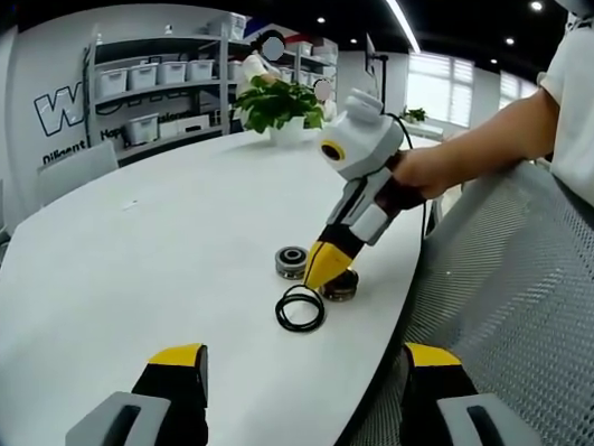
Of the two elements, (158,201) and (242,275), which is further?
(158,201)

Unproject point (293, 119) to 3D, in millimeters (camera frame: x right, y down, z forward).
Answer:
(-18, -416, 886)

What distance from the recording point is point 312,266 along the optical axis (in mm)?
221

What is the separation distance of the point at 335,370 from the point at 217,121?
305.8cm

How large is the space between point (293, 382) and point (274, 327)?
0.196 ft

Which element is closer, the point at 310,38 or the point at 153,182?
the point at 153,182

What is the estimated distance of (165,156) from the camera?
0.949 meters

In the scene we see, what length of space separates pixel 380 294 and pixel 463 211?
0.609ft

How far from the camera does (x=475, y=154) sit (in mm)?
206

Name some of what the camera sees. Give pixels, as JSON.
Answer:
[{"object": "rings", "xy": [300, 327]}, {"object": "mesh chair", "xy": [498, 304]}]

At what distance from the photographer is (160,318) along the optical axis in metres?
0.205

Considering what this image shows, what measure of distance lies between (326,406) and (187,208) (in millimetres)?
414

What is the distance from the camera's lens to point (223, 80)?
2186 mm

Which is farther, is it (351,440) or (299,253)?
(299,253)

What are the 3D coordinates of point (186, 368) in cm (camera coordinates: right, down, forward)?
(-4.8, 5.9, 7.7)

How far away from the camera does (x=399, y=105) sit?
4806 millimetres

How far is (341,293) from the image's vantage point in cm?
23.2

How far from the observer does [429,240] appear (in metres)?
0.341
